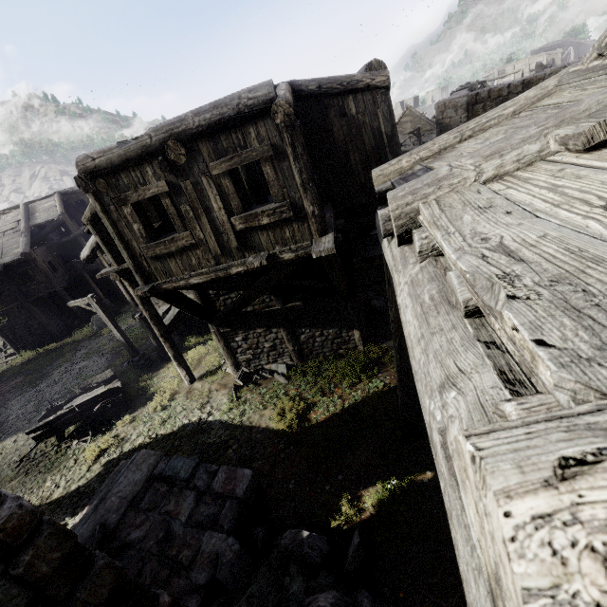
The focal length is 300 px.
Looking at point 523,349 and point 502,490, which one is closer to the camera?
point 502,490

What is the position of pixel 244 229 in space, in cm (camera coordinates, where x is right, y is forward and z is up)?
(-133, 680, 167)

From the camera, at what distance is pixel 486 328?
128 centimetres

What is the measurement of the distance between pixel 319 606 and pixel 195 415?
7.43 metres

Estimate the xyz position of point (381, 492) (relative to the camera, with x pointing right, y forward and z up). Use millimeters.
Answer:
(1553, 6023, -3755)

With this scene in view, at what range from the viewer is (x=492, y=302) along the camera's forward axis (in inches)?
40.1

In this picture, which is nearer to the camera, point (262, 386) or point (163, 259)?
point (163, 259)

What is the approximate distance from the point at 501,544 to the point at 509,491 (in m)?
0.07

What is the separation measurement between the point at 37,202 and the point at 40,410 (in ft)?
59.1

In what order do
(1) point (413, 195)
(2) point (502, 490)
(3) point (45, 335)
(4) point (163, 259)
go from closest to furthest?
(2) point (502, 490), (1) point (413, 195), (4) point (163, 259), (3) point (45, 335)

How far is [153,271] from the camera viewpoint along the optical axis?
749cm

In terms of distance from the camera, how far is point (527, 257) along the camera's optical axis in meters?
1.11

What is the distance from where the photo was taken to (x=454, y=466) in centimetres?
99

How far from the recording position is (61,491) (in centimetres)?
948

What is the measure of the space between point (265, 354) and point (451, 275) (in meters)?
10.4

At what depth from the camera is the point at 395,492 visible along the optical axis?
5555 mm

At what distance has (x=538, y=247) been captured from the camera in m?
1.14

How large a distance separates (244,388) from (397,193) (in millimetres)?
10107

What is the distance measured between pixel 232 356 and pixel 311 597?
7.81 m

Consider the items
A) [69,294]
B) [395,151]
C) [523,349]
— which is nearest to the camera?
[523,349]

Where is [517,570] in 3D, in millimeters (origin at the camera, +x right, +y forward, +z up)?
(265, 377, -331)

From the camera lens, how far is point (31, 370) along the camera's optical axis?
20.0 meters

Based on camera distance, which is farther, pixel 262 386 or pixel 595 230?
pixel 262 386
